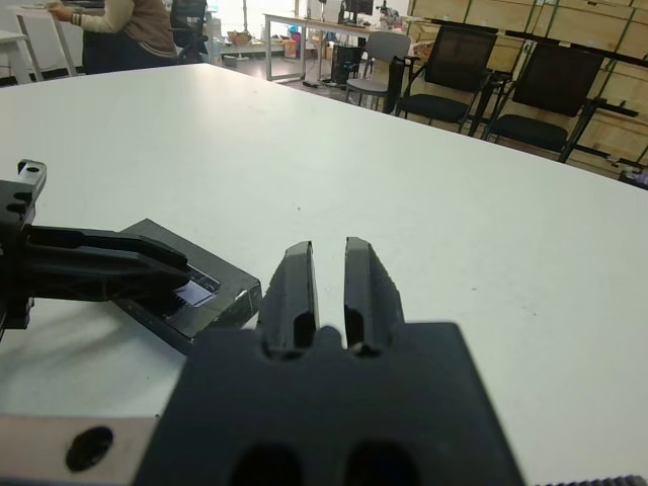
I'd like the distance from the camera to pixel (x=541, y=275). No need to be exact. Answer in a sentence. I'd say 0.27 m.
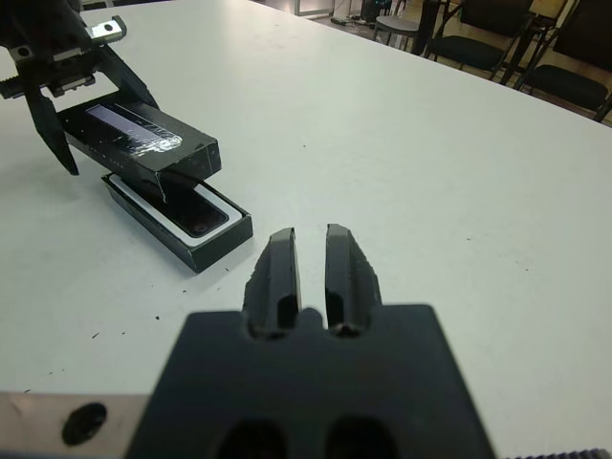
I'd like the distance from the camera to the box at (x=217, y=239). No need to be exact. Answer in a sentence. I'd say 0.18 m.
